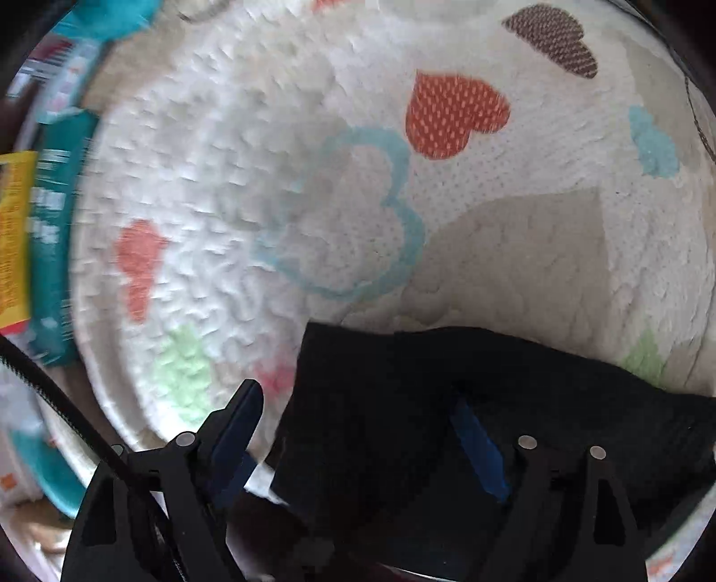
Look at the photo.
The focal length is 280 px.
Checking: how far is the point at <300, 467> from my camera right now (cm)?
About 13.2 centimeters.
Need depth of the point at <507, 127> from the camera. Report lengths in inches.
About 4.0 inches.
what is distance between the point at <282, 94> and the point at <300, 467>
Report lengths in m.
About 0.225 meters.
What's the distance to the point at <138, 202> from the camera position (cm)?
About 17.3 centimeters.
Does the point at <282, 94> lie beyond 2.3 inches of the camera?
Yes.
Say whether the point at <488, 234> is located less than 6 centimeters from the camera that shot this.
No.
